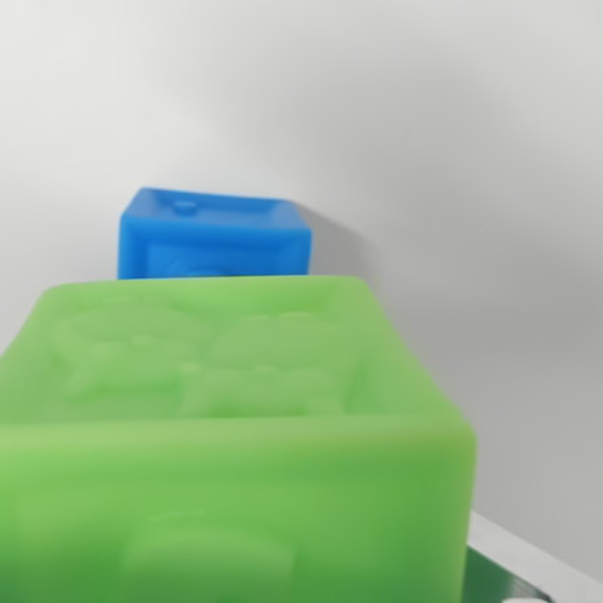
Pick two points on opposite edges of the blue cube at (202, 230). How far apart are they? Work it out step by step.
Actual size ≈ 5.2 cm
Edges: (121, 233), (308, 228)
Size in the image = √((308 − 121)² + (233 − 228)²) = 187 px
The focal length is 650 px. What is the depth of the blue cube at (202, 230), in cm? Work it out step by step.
Distance = focal length × actual size ÷ size in the image = 650 × 5.2 ÷ 187 = 18.1 cm
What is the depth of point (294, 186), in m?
0.228
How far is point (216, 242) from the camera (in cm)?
18.4
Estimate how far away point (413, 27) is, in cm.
21.4
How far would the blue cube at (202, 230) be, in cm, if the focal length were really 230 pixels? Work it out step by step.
Distance = focal length × actual size ÷ size in the image = 230 × 5.2 ÷ 187 = 6.4 cm
